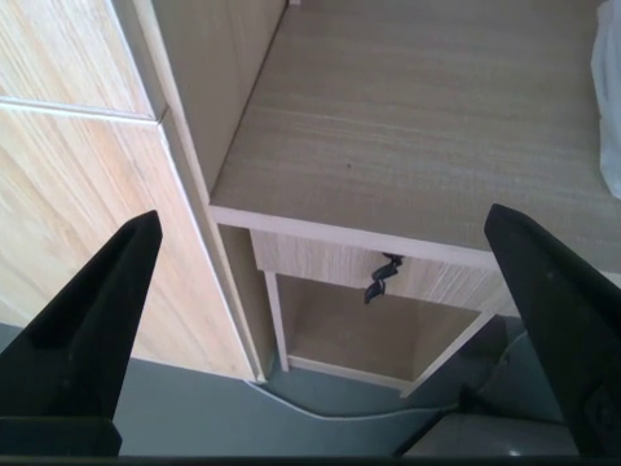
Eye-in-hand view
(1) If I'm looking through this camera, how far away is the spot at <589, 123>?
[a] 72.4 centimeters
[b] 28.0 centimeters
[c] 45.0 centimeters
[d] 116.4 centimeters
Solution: [c]
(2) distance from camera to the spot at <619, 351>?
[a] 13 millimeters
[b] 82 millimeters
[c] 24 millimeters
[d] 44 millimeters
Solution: [b]
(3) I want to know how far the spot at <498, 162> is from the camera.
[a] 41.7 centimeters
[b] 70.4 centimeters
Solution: [a]
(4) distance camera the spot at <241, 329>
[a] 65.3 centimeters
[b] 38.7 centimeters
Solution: [a]
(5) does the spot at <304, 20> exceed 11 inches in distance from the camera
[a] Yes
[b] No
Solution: [a]
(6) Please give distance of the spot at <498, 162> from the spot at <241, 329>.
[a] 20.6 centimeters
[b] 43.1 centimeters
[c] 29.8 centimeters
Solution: [b]
